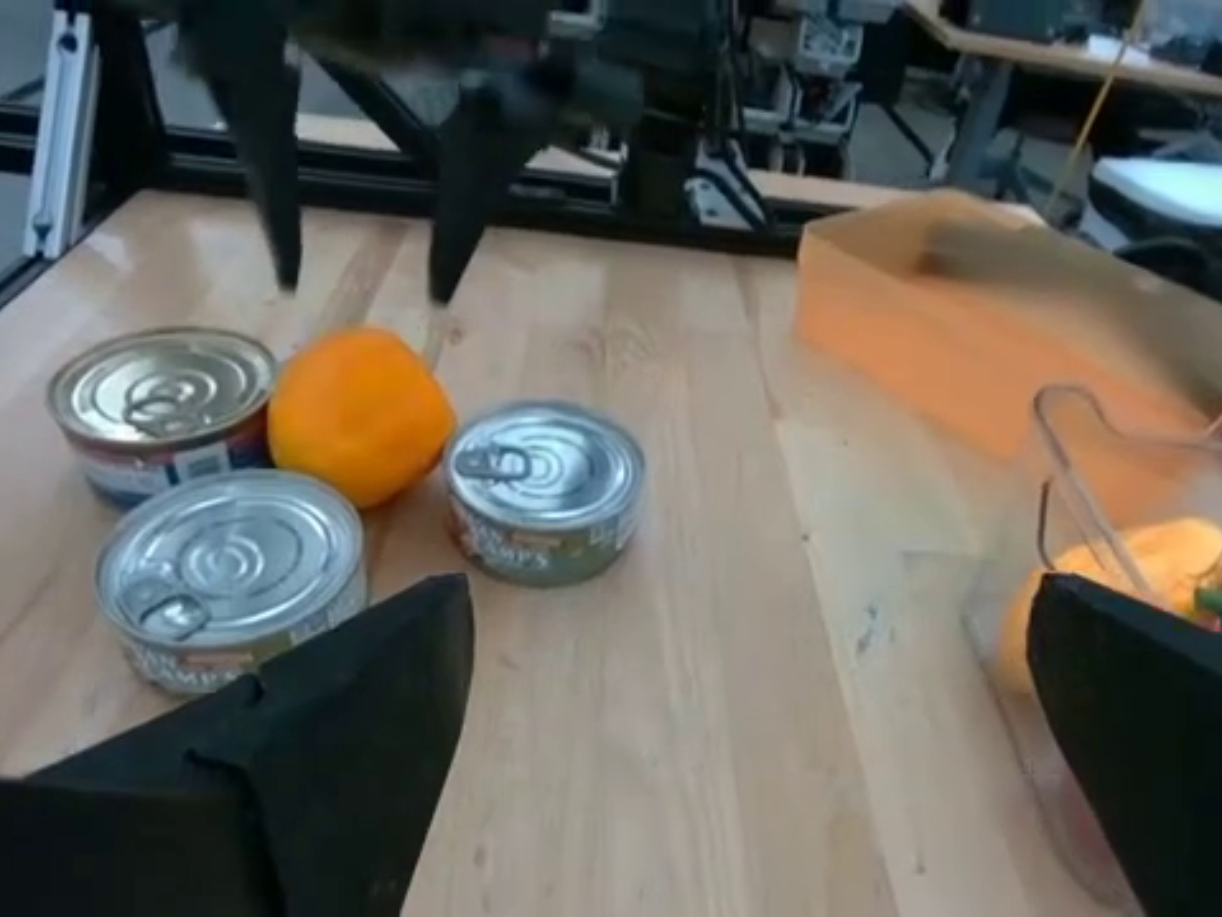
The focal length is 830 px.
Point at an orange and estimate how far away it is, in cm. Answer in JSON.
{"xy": [362, 416], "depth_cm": 32.4}
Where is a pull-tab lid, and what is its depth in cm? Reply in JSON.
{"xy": [543, 459], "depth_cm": 34.9}
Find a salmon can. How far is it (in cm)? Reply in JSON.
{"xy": [159, 398], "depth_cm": 33.4}
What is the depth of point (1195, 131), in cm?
258.9
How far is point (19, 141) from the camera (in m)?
0.54
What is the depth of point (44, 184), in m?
0.47
